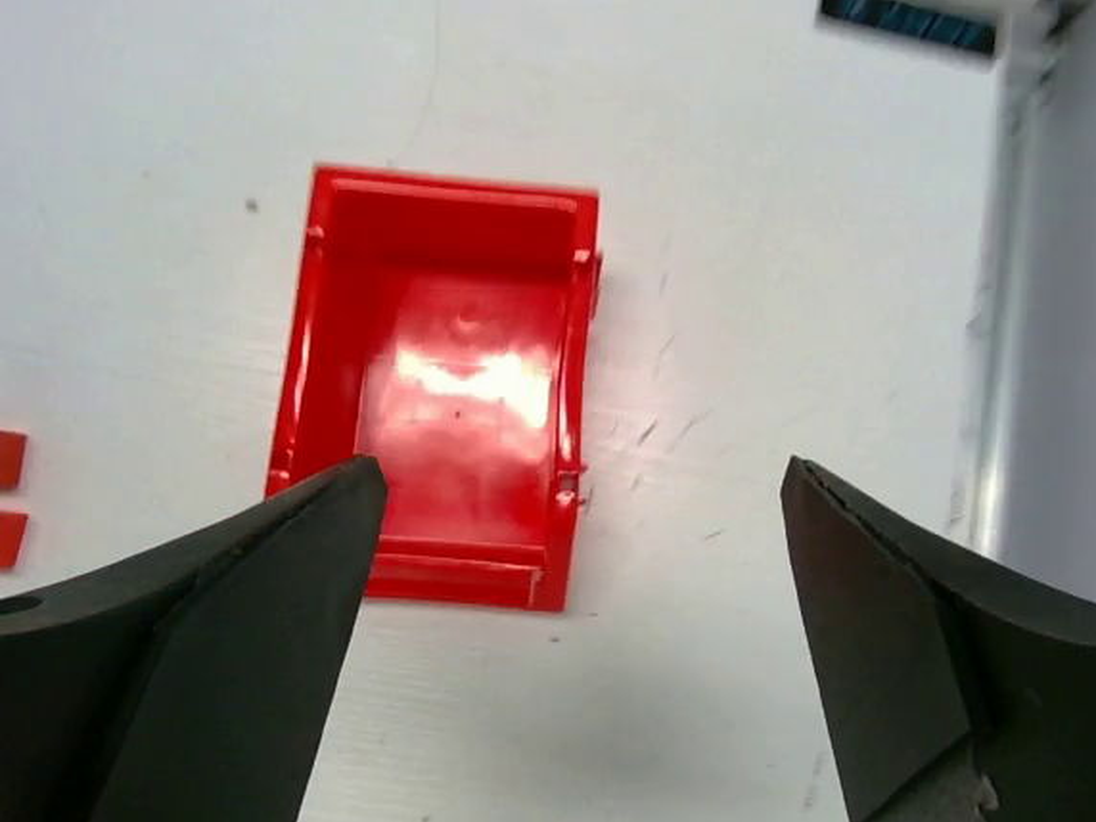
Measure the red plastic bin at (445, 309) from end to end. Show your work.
Actual size ≈ 18.4 cm
Endpoints: (412, 596), (453, 180)
Size in the image = √((453 − 412)² + (596 − 180)²) = 418 px
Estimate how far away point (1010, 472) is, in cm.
42.3
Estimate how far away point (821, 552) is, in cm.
12.7
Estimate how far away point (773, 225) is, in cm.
42.2
